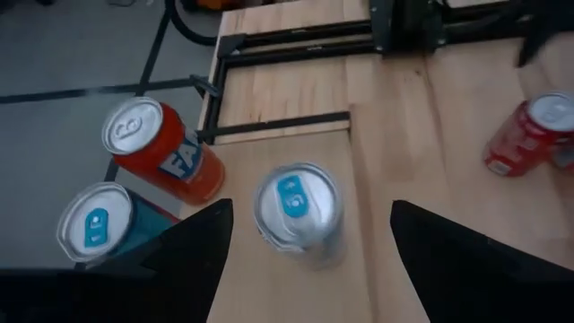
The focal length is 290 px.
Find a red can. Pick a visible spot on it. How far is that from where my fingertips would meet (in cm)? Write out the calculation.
Where the fingertips would meet: pixel (315, 214), depth: about 11.0 cm
Red can: pixel (536, 128), depth: about 31.9 cm
Forward = object depth - fingertip depth = 31.9 - 11.0 = 20.9 cm
Right of the fingertips: about 26.5 cm
Down from the fingertips: about -5.8 cm
Distance = sqrt(forward^2 + right^2 + down^2) = sqrt(20.9^2 + 26.5^2 + (-5.8)^2) = 34.2 cm
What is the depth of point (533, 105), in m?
0.325
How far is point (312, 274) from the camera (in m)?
0.270
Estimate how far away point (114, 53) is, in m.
2.110
